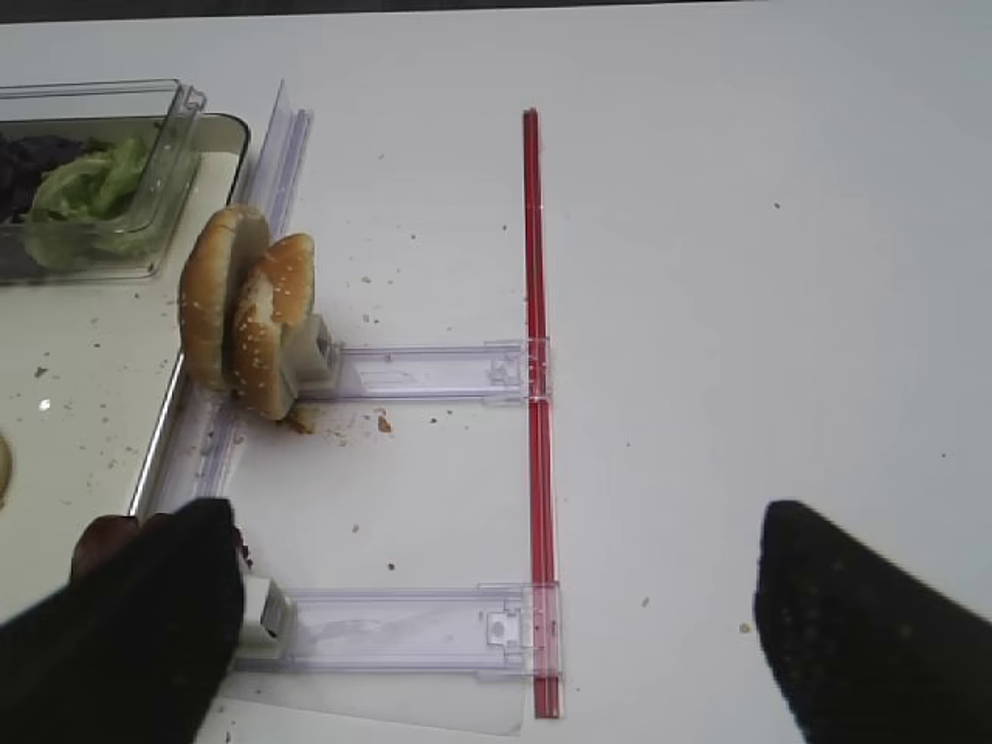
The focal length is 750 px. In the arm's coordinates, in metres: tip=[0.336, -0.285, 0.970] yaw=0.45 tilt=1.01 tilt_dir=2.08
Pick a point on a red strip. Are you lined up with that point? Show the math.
Red strip: at (543, 507)
Where the gripper would land if lowered straight down: below the image
Error right in the image ~ 0.003 m
Error up in the image ~ 0.109 m
Image right, in the arm's axes = (cos(yaw), sin(yaw)) = (cos(0.45), sin(0.45)) = (0.900, 0.435)
Image up, in the arm's axes = (-sin(yaw), cos(yaw)) = (-0.435, 0.900)
Move = error right * image right + error up * image up = 0.003 * (0.900, 0.435) + 0.109 * (-0.435, 0.900) = (-0.045, 0.099) m
Goal = tip + move = (0.336, -0.285) + (-0.045, 0.099) = (0.291, -0.186) m
Distance to move = sqrt((-0.045)**2 + 0.099**2) = 0.109 m
Lined up (within 0.02 m)? 0.109 >= 0.02, so no
